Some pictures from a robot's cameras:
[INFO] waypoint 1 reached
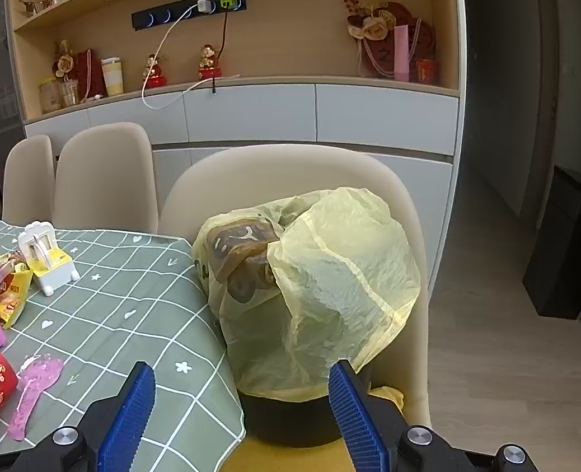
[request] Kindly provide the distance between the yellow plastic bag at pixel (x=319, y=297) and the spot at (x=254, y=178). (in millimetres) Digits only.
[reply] 271
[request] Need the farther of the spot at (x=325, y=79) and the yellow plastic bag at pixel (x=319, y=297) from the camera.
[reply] spot at (x=325, y=79)
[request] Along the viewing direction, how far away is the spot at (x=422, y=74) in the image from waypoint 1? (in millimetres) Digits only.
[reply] 1001
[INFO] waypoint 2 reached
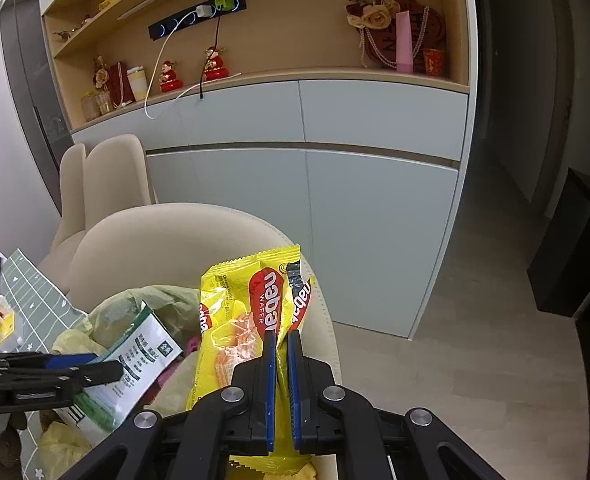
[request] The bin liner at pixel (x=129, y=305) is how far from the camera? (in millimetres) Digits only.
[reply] 277
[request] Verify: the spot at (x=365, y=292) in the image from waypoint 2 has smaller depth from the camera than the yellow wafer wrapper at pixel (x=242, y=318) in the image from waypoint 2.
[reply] No.
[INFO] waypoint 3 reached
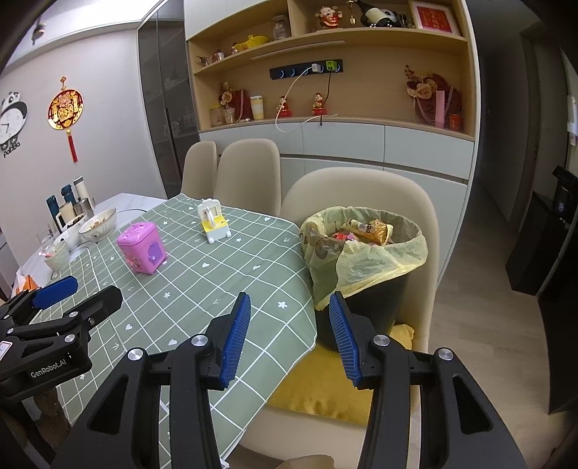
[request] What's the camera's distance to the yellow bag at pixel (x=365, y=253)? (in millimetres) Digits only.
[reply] 289
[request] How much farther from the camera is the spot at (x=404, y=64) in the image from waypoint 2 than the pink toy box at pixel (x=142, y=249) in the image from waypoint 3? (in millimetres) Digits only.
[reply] 242
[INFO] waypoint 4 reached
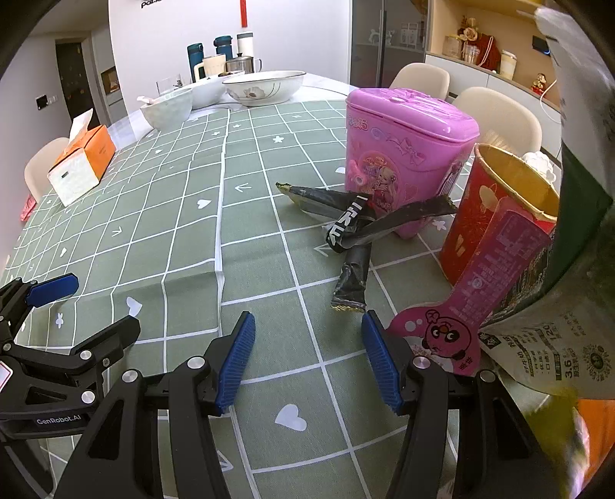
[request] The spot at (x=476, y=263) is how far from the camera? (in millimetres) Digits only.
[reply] 76
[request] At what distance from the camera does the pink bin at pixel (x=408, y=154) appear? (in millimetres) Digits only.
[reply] 115
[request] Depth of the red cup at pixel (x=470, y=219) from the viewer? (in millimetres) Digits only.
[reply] 109
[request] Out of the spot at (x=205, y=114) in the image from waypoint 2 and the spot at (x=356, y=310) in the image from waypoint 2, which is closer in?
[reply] spot at (x=205, y=114) in the image from waypoint 2
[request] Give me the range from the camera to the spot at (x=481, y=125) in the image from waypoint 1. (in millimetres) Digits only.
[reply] 2963
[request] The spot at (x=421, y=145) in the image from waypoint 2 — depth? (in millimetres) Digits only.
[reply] 621
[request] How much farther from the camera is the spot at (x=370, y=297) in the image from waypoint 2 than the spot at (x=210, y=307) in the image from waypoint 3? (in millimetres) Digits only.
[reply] 679
